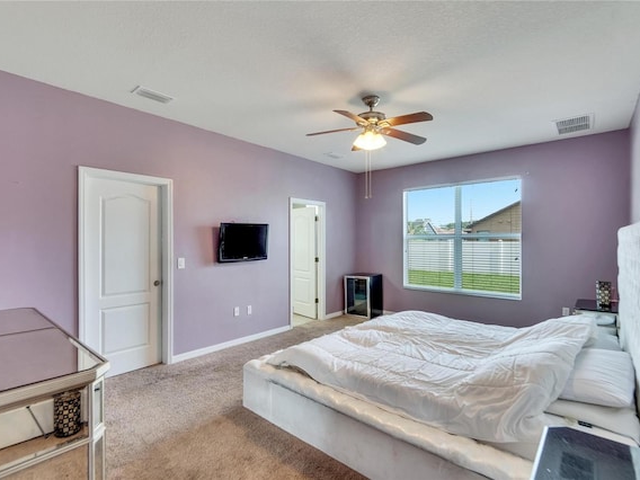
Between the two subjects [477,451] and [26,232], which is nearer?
[477,451]

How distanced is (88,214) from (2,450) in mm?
2604

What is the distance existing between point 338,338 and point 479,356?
105 cm

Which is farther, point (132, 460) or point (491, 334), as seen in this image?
point (491, 334)

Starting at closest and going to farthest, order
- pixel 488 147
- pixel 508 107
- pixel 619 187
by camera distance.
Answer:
1. pixel 508 107
2. pixel 619 187
3. pixel 488 147

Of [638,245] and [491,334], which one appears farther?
[491,334]

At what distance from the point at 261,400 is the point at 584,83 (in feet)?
12.3

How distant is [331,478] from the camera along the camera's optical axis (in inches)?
76.1

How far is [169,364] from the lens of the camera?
144 inches

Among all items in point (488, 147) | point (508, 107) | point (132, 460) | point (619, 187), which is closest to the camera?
point (132, 460)

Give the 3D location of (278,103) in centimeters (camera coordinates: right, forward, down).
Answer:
(-41, 320, -136)

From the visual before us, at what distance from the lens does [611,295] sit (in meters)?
3.87

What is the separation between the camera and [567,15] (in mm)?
1966

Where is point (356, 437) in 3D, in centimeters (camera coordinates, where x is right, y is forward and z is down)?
(21, 190, 116)

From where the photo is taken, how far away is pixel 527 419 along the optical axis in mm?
1496

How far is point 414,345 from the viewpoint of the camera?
8.23ft

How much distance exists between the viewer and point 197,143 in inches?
155

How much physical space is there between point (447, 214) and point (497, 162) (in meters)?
1.07

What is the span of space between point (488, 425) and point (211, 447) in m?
1.76

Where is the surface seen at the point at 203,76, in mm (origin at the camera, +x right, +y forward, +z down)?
(-972, 2678, -1365)

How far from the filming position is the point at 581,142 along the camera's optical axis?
424 centimetres

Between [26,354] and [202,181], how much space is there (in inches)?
119

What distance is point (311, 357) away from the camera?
7.43 feet
